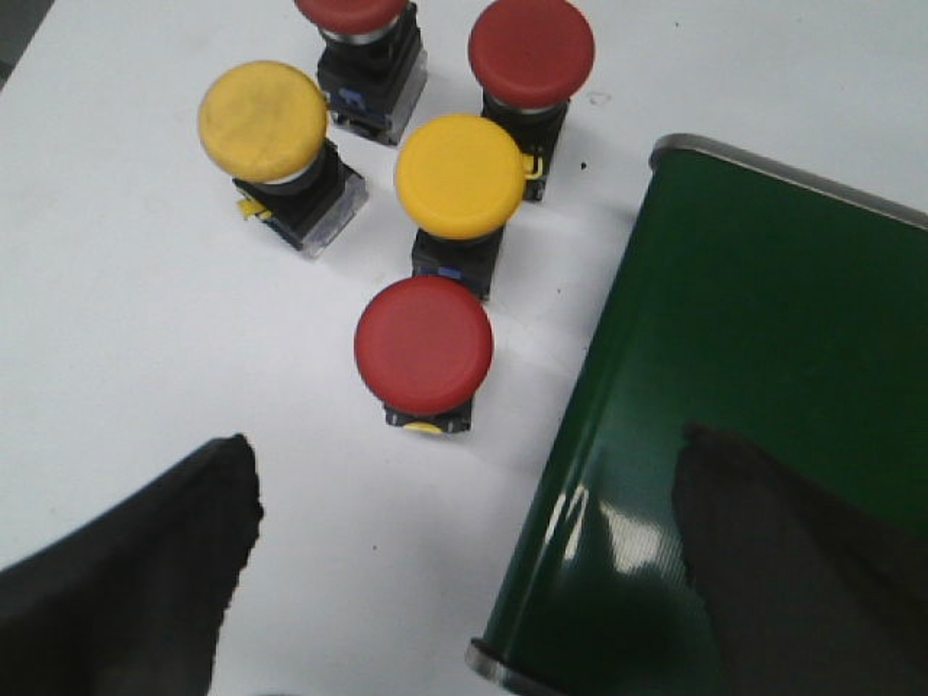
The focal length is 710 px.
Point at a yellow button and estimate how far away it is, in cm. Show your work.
Pixel: (263, 112)
Edges: (199, 121), (325, 121)
Apparent size = 325 - 199 = 126 px
Real size ≈ 3.7 cm
Depth = focal length * real size / apparent size = 710 * 3.7 / 126 = 20.8 cm
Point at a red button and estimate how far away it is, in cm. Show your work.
Pixel: (424, 337)
Edges: (375, 394), (473, 295)
Apparent size = sqrt((473 - 375)^2 + (394 - 295)^2) = 139 px
Real size ≈ 3.8 cm
Depth = focal length * real size / apparent size = 710 * 3.8 / 139 = 19.4 cm
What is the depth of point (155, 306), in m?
0.27
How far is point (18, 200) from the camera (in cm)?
28.6
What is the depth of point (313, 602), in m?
0.25
